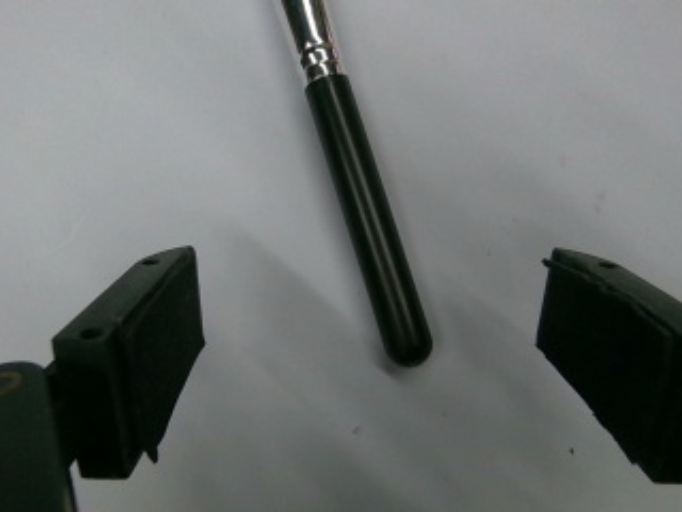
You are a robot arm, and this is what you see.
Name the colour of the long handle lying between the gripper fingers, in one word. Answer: Black
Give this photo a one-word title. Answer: Handle
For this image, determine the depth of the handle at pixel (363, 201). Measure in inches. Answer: 4.4
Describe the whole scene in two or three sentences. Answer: A slim tool with a black, round-ended handle and a shiny silver metal collar lies on a plain pale grey surface, its far end cut off by the top of the photo. Two dark gripper fingers reach in from the left and right, open on either side of the handle. A few small specks and soft shadows mark the surface.
